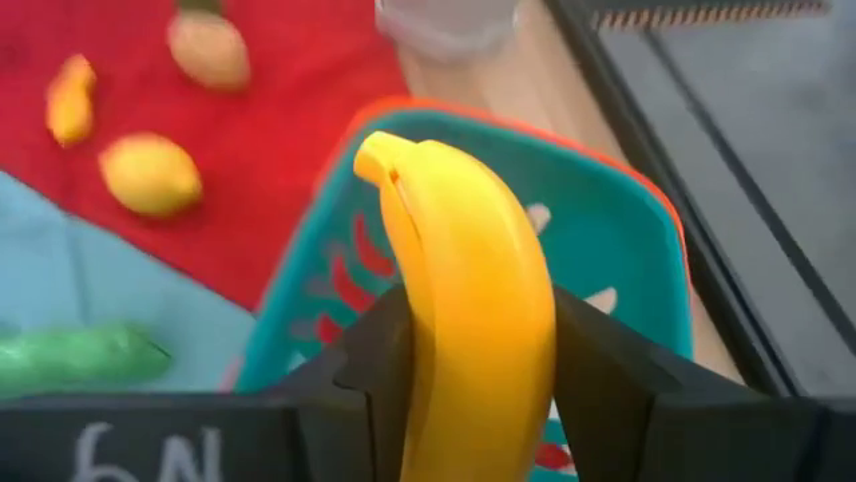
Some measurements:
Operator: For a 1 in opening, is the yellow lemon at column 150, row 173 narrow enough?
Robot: No
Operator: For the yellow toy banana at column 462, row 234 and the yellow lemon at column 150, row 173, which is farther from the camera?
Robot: The yellow lemon
